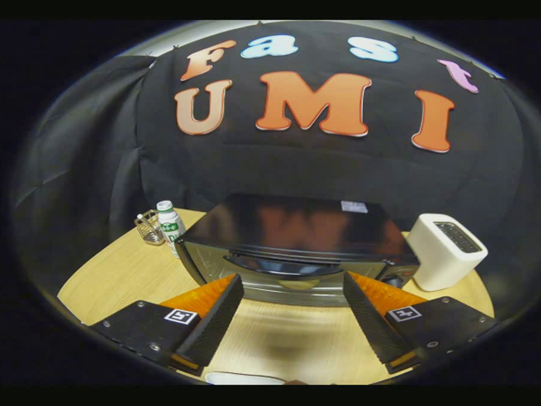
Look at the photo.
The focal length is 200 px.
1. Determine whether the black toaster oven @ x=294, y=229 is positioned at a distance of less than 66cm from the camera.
yes
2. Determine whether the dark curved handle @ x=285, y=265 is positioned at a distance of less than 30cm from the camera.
yes
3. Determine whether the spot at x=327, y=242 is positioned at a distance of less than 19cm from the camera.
no
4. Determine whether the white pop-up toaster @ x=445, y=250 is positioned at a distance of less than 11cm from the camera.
no
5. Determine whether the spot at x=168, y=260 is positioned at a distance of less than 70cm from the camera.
yes
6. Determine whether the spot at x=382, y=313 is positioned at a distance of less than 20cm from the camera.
yes
